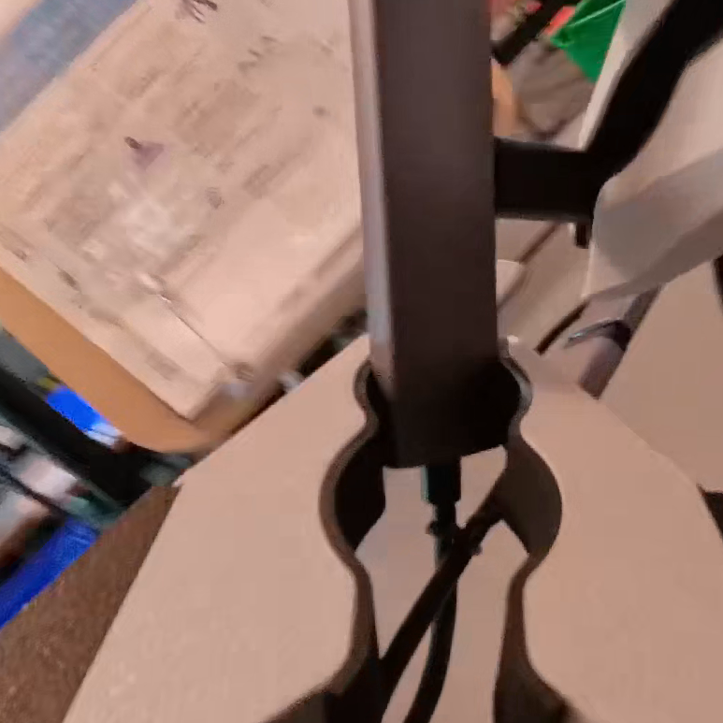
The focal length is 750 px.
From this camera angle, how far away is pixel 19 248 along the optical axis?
50.2 cm

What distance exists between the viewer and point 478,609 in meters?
0.300

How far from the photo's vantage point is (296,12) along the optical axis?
1.742 ft

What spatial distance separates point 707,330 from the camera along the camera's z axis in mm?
324

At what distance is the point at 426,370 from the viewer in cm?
11.5

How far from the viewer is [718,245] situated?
4.51 inches
